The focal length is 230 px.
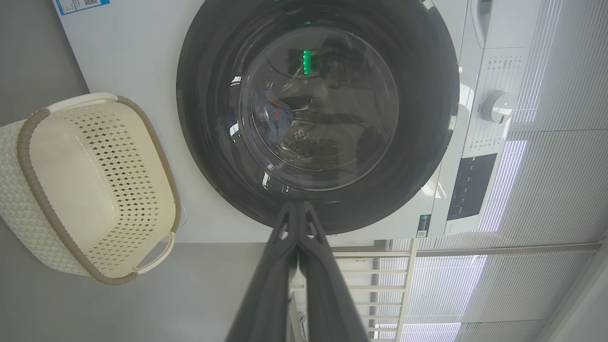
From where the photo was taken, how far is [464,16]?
0.35 meters

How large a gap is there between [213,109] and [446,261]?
825 millimetres

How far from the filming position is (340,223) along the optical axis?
19.37 inches

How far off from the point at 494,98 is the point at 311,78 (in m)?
0.32

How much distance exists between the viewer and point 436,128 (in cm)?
39.2

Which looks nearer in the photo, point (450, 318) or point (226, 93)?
point (226, 93)

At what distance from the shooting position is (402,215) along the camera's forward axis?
51.7cm

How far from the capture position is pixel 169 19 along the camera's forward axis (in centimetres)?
37.0

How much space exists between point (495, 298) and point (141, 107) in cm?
123.9

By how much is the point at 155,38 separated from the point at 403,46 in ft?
1.37

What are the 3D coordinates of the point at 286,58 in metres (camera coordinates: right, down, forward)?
(-0.035, -0.219, 0.399)

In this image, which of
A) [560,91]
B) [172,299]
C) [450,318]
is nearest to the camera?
[560,91]

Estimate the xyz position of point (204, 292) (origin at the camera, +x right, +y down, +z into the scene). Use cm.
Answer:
(-38.5, 41.5, 86.4)

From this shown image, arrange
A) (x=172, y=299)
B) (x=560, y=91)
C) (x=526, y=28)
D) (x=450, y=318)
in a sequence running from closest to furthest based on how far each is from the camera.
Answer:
(x=526, y=28), (x=560, y=91), (x=172, y=299), (x=450, y=318)

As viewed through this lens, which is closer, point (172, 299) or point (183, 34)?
point (183, 34)

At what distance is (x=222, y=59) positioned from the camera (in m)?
0.38

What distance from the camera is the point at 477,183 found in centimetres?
48.0

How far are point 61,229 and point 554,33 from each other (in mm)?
934

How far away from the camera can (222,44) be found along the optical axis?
1.191 feet

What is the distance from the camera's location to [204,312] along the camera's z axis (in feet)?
2.77

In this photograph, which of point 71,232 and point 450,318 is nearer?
point 71,232

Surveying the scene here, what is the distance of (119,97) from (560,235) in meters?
1.18

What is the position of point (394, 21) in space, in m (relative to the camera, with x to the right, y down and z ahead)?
(0.133, -0.244, 0.339)
